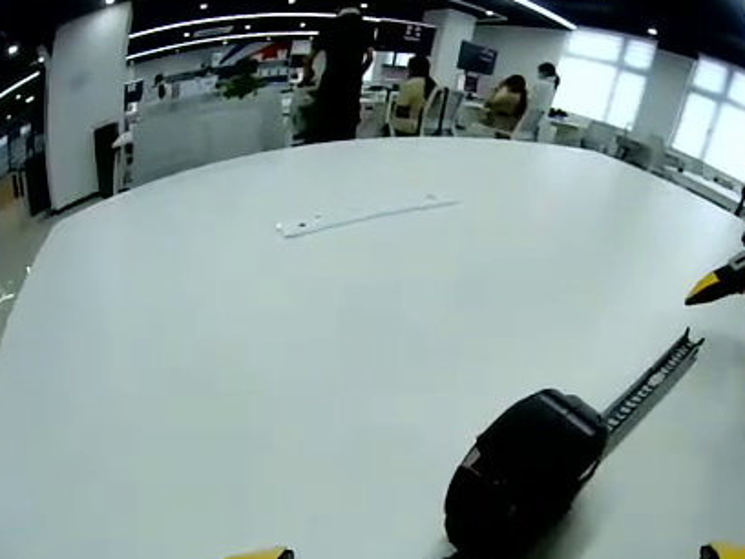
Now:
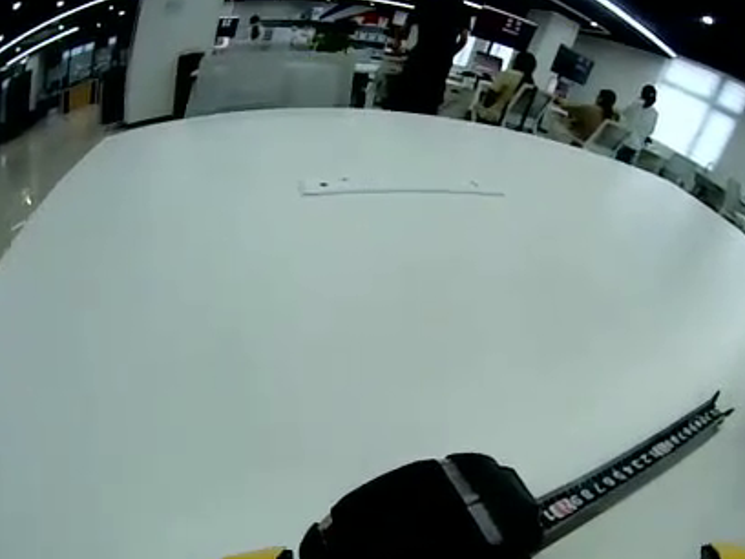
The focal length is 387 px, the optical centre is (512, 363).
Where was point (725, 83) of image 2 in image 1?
[628, 43]
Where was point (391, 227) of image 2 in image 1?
[377, 250]
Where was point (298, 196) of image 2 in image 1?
[279, 241]
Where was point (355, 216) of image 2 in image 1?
[340, 247]
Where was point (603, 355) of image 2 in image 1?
[587, 318]
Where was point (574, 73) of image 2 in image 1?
[480, 66]
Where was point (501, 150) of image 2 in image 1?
[445, 158]
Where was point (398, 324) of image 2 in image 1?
[420, 329]
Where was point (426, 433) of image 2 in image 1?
[476, 406]
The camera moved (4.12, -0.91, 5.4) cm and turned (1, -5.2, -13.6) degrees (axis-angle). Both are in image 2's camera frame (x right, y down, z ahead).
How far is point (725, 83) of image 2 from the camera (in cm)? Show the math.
Match in image 1: (628, 43)
Lens distortion: too large to triangulate
Depth ≈ 418.7 cm
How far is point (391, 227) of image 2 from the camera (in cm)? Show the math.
Match in image 1: (377, 250)
Lens distortion: too large to triangulate
Depth ≈ 36.7 cm
